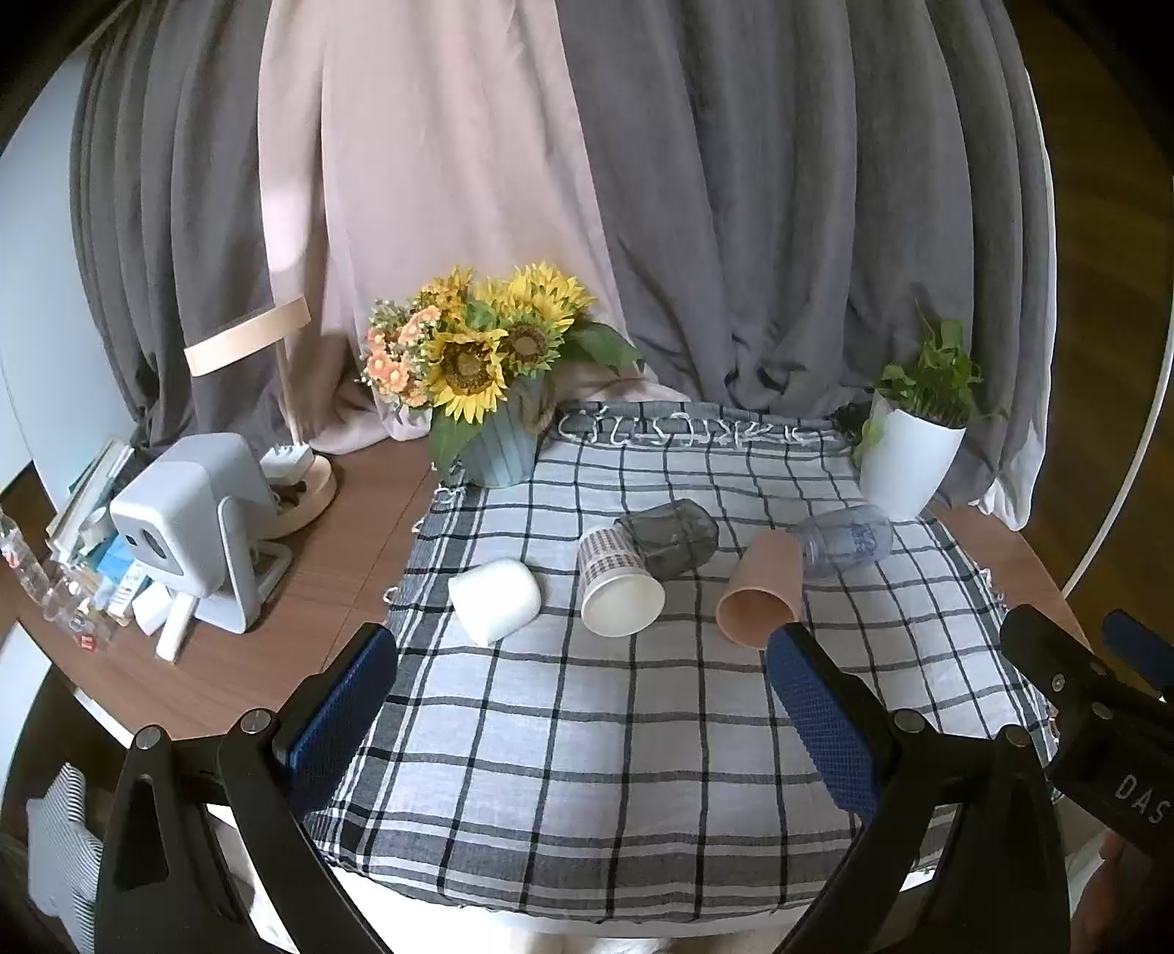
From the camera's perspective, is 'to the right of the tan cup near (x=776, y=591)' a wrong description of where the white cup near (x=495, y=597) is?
yes
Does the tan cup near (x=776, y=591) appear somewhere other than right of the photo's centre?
no
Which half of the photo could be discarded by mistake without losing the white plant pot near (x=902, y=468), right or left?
left
